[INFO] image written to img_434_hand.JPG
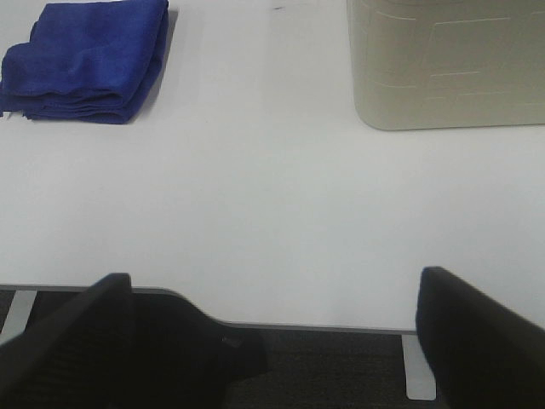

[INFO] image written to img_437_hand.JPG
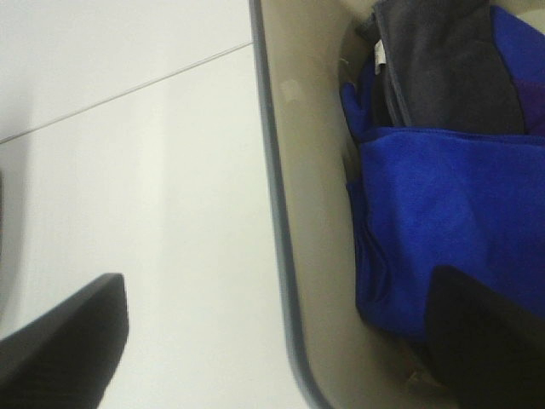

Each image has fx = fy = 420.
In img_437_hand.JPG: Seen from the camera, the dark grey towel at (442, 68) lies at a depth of 13.2 inches.
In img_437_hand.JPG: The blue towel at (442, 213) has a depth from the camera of 11.4 inches.
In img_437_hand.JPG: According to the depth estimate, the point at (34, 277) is 20.9 inches from the camera.
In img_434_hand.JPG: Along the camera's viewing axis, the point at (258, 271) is 13.0 inches out.
